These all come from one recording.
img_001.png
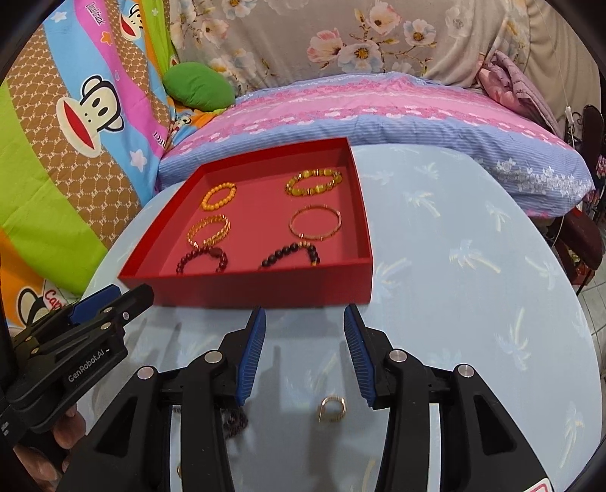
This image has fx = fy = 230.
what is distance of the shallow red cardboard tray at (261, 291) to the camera 0.168 metres
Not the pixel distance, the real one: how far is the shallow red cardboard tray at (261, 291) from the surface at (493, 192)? 0.319 metres
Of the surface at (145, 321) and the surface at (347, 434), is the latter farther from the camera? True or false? false
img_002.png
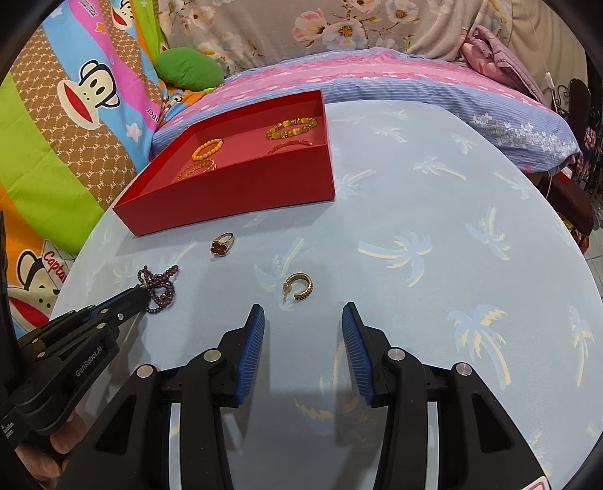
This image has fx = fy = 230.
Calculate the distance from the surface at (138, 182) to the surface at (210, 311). 0.214 metres
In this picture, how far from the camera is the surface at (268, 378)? 0.113 metres
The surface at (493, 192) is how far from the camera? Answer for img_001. 0.236 metres
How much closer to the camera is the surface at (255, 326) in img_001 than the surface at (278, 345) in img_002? 0.023 metres
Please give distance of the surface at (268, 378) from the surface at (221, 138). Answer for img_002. 0.383 metres
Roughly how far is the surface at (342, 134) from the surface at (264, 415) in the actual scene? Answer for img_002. 0.303 metres
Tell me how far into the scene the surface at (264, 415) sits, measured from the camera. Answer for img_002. 0.099 metres
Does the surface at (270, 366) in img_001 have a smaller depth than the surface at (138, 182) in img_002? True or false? true
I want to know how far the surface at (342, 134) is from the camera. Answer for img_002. 0.272 metres
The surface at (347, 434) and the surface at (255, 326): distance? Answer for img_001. 0.094 metres
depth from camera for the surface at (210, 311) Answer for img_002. 0.148 metres
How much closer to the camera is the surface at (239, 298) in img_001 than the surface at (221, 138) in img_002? 0.177 metres
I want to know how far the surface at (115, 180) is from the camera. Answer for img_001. 0.350 metres
